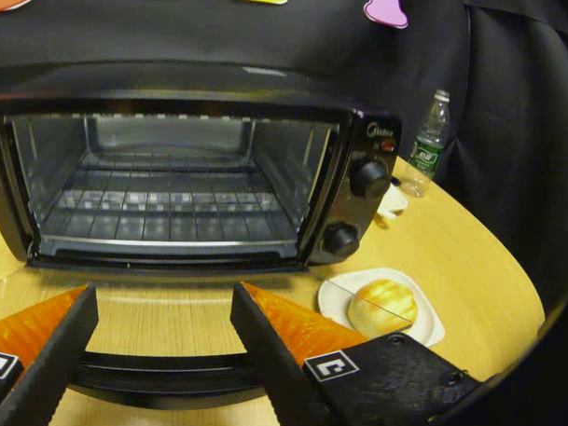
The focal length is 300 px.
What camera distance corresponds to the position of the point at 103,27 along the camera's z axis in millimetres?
367

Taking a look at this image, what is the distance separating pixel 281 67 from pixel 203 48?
168mm

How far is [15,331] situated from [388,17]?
0.859m

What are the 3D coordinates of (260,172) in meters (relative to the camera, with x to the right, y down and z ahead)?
(-0.030, -0.058, 0.383)

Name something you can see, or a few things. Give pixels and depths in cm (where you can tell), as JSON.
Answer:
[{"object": "bun", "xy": [381, 302], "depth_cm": 24.5}, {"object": "lowered glass door", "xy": [16, 299]}, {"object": "door handle", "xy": [167, 381]}]

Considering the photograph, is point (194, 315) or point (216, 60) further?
point (216, 60)

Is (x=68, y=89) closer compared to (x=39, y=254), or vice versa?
(x=68, y=89)

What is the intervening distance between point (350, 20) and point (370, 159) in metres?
0.548

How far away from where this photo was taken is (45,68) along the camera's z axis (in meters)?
0.354

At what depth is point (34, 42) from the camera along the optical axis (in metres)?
0.316

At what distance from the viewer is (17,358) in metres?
0.054

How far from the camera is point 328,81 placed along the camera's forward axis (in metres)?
0.611

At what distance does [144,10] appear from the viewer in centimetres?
38.2

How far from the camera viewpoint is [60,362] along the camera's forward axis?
74mm

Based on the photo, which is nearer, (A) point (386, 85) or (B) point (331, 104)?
(B) point (331, 104)

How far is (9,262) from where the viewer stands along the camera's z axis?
0.201 m

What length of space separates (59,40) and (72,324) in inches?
22.58

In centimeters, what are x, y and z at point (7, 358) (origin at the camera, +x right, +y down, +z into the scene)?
(-7.4, 5.8, 5.2)
